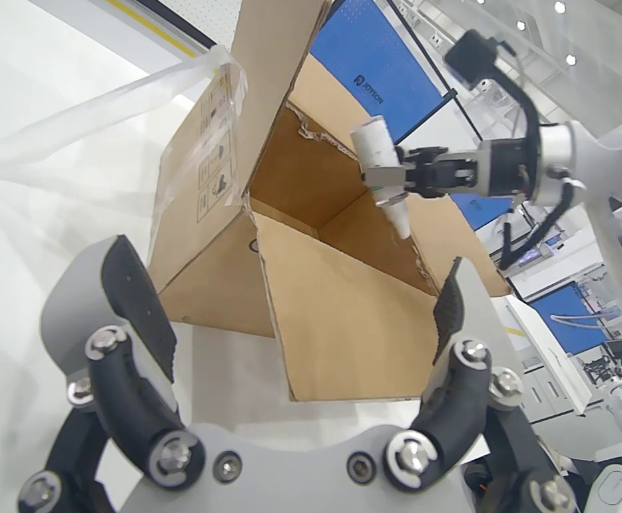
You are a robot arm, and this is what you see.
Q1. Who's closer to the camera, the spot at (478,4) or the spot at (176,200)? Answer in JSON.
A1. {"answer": "spot at (176,200)"}

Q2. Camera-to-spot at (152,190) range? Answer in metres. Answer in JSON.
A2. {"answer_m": 0.37}

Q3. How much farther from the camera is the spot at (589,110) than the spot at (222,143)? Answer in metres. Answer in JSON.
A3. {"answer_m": 4.47}

